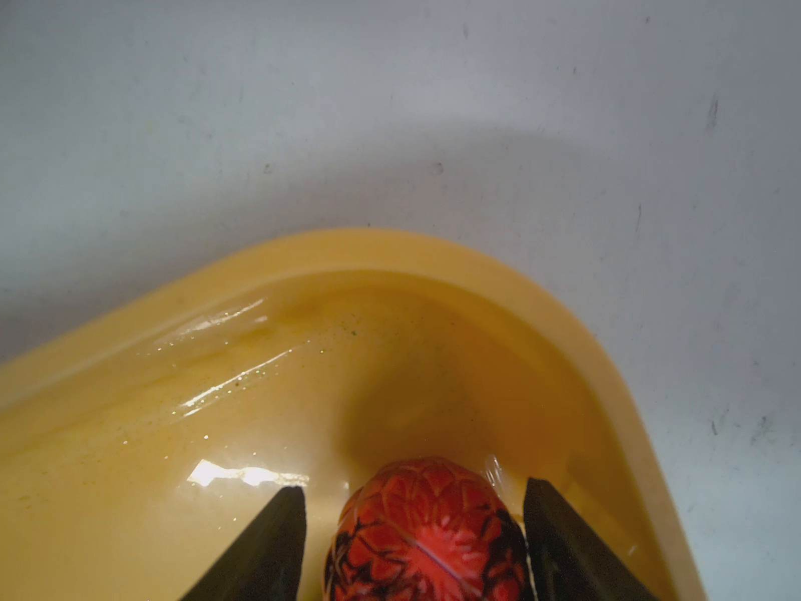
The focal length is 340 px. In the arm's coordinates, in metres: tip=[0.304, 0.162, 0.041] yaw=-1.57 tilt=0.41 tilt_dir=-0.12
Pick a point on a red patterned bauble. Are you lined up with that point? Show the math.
Red patterned bauble: pixel (427, 532)
Going straight down, the gripper lands at: (397, 503)
Offset right in the picture ~ 0.004 m
Offset up in the picture ~ 0.007 m (as if seen from straight overhead; perspective puts the point's pixel below the landing spot)
Picture right, in the arm's axes = (cos(yaw), sin(yaw)) = (cos(-1.57), sin(-1.57)) = (0.001, -1.000)
Picture up, in the arm's axes = (-sin(yaw), cos(yaw)) = (1.000, 0.001)
Move = offset right * picture right + offset up * picture up = 0.004 * (0.001, -1.000) + 0.007 * (1.000, 0.001) = (0.007, -0.004) m
Goal = tip + move = (0.304, 0.162) + (0.007, -0.004) = (0.311, 0.158) m
Distance to move = sqrt(0.007**2 + (-0.004)**2) = 0.008 m
Lined up (within 0.02 m)? 0.008 < 0.02, so yes
